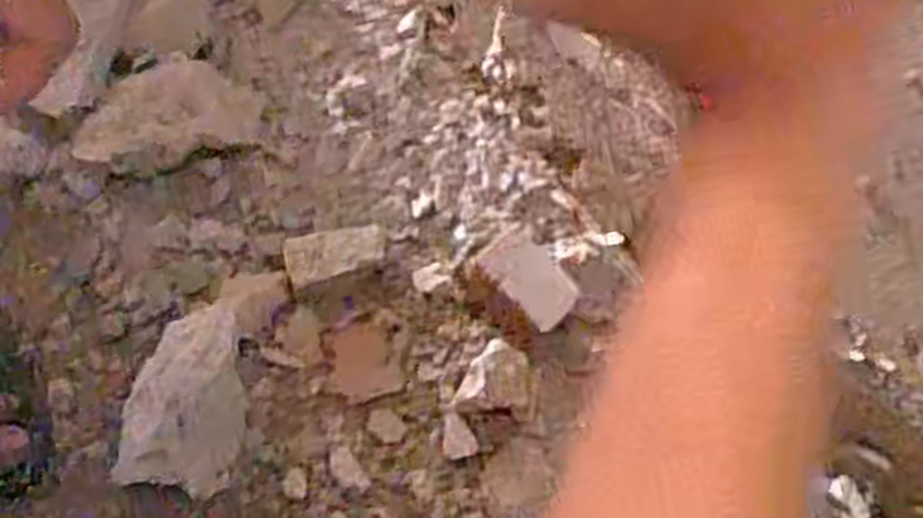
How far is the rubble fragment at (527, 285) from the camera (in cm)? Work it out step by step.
Edge pixels: (491, 243), (560, 326)
Physical size ~ 6.7 cm
Apparent size = sqrt((560 - 491)**2 + (326 - 243)**2) = 108 px
Focal length ~ 1070 px
Depth = focal length * physical size / apparent size = 1070 * 6.7 / 108 = 66.4 cm
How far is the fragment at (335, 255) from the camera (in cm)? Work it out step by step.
Edge pixels: (283, 268), (387, 242)
Physical size ~ 7.0 cm
Apparent size = sqrt((387 - 283)**2 + (268 - 242)**2) = 107 px
Depth = focal length * physical size / apparent size = 1070 * 7.0 / 107 = 70.0 cm
